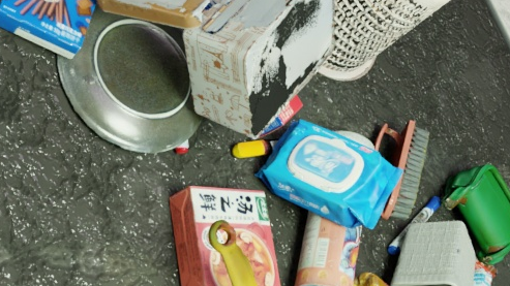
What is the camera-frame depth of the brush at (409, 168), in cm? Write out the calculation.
Edges: (408, 120), (408, 216)
Actual size across the line of sight: about 12.8 cm
Size in the image = 216 - 120 = 96 px
Focal length: about 950 px
Depth = focal length * actual size / size in the image = 950 * 12.8 / 96 = 126.7 cm
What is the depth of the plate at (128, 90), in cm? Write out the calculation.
Edges: (59, 79), (189, 80)
Actual size across the line of sight: about 13.8 cm
Size in the image = sqrt((189 - 59)^2 + (80 - 79)^2) = 130 px
Depth = focal length * actual size / size in the image = 950 * 13.8 / 130 = 100.8 cm
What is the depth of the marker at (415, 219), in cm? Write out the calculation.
Edges: (439, 197), (388, 254)
Actual size across the line of sight: about 10.6 cm
Size in the image = sqrt((439 - 388)^2 + (254 - 197)^2) = 76 px
Depth = focal length * actual size / size in the image = 950 * 10.6 / 76 = 132.5 cm
